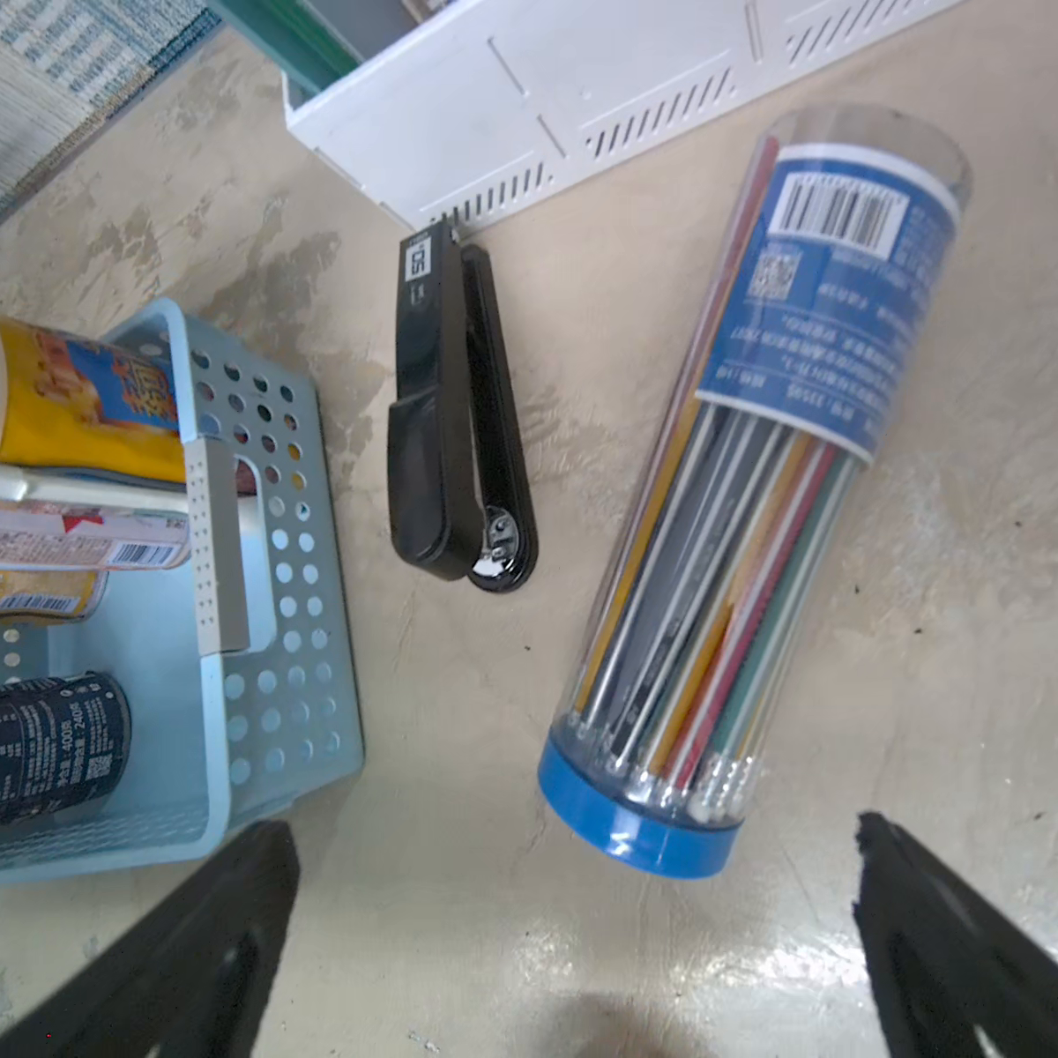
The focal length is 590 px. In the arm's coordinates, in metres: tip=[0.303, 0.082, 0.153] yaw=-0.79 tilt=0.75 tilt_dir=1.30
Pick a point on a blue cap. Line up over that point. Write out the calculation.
Blue cap: pixel (673, 850)
Where the gripper would land: (699, 760)
Offset right in the image ≈ -0.007 m
Offset up in the image ≈ -0.023 m
Image right, in the arm's axes = (cos(yaw), sin(yaw)) = (cos(-0.79), sin(-0.79)) = (0.704, -0.710)
Image up, in the arm's axes = (-sin(yaw), cos(yaw)) = (0.710, 0.704)
Move = offset right * image right + offset up * image up = -0.007 * (0.704, -0.710) + (-0.023) * (0.710, 0.704) = (-0.021, -0.011) m
New position = tip + move = (0.303, 0.082) + (-0.021, -0.011) = (0.282, 0.071) m
Length of the move = sqrt((-0.021)^2 + (-0.011)^2) = 0.024 m
Lined up already (within 0.02 m)? 0.024 >= 0.02, so no
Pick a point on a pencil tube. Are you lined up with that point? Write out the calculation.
Pencil tube: pixel (855, 192)
Where the gripper would land: (699, 760)
Offset right in the image ≈ 0.050 m
Offset up in the image ≈ 0.143 m
Image right, in the arm's axes = (cos(yaw), sin(yaw)) = (cos(-0.79), sin(-0.79)) = (0.704, -0.710)
Image up, in the arm's axes = (-sin(yaw), cos(yaw)) = (0.710, 0.704)
Move = offset right * image right + offset up * image up = 0.050 * (0.704, -0.710) + 0.143 * (0.710, 0.704) = (0.137, 0.065) m
New position = tip + move = (0.303, 0.082) + (0.137, 0.065) = (0.440, 0.147) m
Length of the move = sqrt(0.137^2 + 0.065^2) = 0.152 m
Lined up (within 0.02 m)? 0.152 >= 0.02, so no
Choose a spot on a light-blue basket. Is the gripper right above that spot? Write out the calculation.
Light-blue basket: pixel (243, 721)
Where the gripper would land: (699, 760)
Offset right in the image ≈ -0.168 m
Offset up in the image ≈ 0.001 m
Image right, in the arm's axes = (cos(yaw), sin(yaw)) = (cos(-0.79), sin(-0.79)) = (0.704, -0.710)
Image up, in the arm's axes = (-sin(yaw), cos(yaw)) = (0.710, 0.704)
Move = offset right * image right + offset up * image up = -0.168 * (0.704, -0.710) + 0.001 * (0.710, 0.704) = (-0.118, 0.120) m
New position = tip + move = (0.303, 0.082) + (-0.118, 0.120) = (0.185, 0.202) m
Length of the move = sqrt((-0.118)^2 + 0.120^2) = 0.168 m
Lined up (within 0.02 m)? 0.168 >= 0.02, so no
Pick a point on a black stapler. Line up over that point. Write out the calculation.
Black stapler: pixel (461, 509)
Where the gripper would land: (699, 760)
Offset right in the image ≈ -0.087 m
Offset up in the image ≈ 0.075 m
Image right, in the arm's axes = (cos(yaw), sin(yaw)) = (cos(-0.79), sin(-0.79)) = (0.704, -0.710)
Image up, in the arm's axes = (-sin(yaw), cos(yaw)) = (0.710, 0.704)
Move = offset right * image right + offset up * image up = -0.087 * (0.704, -0.710) + 0.075 * (0.710, 0.704) = (-0.008, 0.115) m
New position = tip + move = (0.303, 0.082) + (-0.008, 0.115) = (0.295, 0.197) m
Length of the move = sqrt((-0.008)^2 + 0.115^2) = 0.115 m
Lined up already (within 0.02 m)? 0.115 >= 0.02, so no
